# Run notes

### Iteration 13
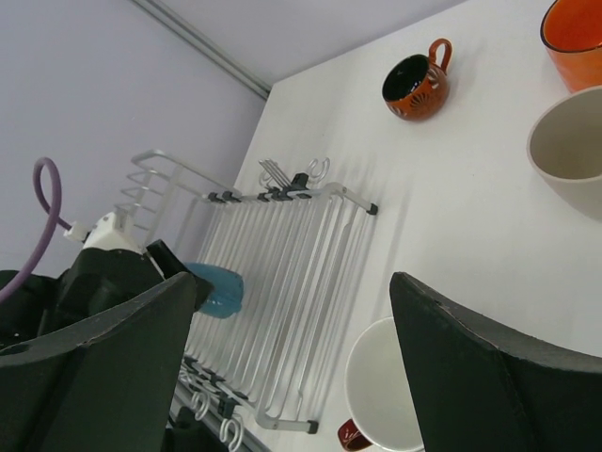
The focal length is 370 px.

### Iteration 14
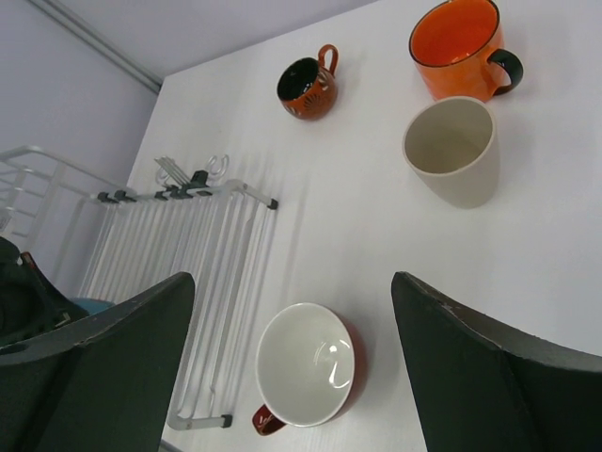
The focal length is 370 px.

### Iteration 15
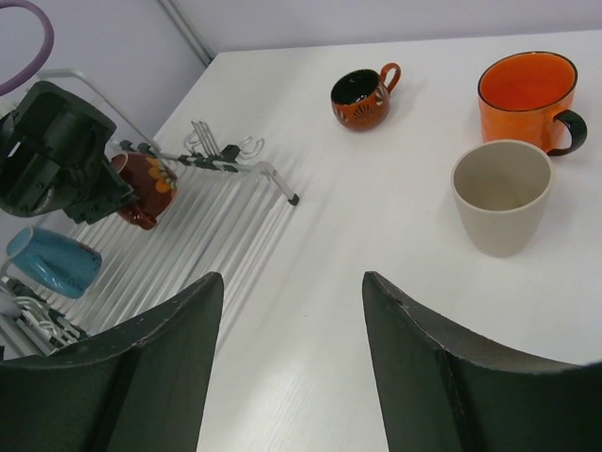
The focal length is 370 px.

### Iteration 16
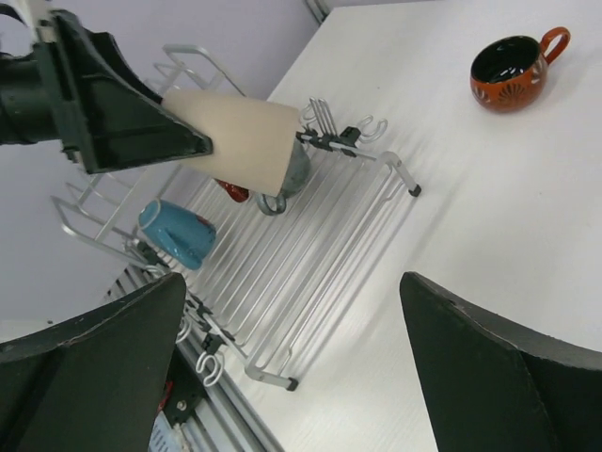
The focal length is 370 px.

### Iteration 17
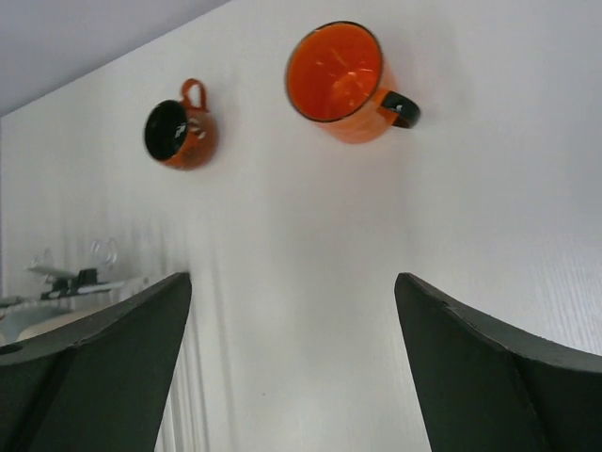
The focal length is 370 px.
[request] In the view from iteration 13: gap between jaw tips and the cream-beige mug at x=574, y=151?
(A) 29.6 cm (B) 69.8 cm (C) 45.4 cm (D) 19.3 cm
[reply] (A)
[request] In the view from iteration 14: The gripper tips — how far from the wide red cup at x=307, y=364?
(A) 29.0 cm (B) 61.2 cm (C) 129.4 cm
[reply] (A)
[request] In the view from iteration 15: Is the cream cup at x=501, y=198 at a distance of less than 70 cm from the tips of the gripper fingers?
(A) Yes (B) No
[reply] (A)
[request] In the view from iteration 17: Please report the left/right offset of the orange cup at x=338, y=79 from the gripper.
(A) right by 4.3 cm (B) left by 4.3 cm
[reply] (A)
